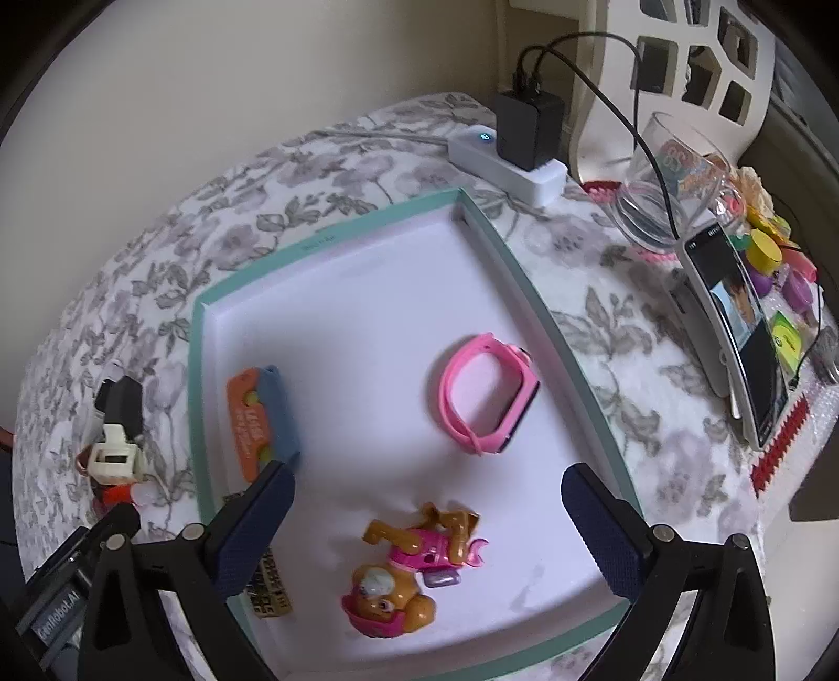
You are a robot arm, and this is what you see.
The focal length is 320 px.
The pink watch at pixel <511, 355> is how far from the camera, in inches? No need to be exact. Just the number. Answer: 7
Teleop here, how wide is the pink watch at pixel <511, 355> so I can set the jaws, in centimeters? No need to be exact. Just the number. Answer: 5
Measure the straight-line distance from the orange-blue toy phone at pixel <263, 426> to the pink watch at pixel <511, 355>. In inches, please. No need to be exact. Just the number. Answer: 6
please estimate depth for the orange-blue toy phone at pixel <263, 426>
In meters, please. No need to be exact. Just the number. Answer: 0.17
